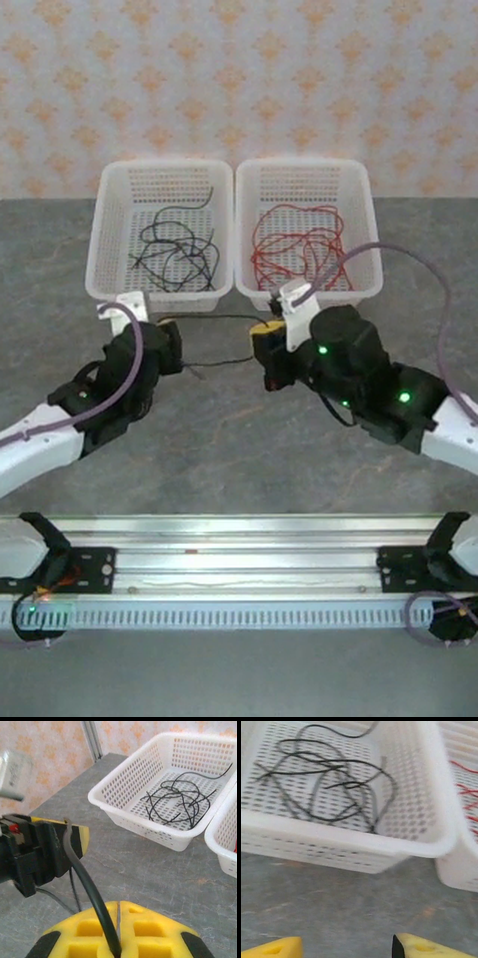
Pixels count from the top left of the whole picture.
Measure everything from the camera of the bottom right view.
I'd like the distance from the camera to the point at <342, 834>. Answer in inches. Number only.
8.4
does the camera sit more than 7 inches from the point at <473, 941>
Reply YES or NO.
YES
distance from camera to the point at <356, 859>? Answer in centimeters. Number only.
27.7
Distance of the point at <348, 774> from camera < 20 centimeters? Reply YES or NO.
NO
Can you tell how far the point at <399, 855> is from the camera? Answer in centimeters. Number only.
25.5
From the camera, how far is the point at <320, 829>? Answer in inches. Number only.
8.2
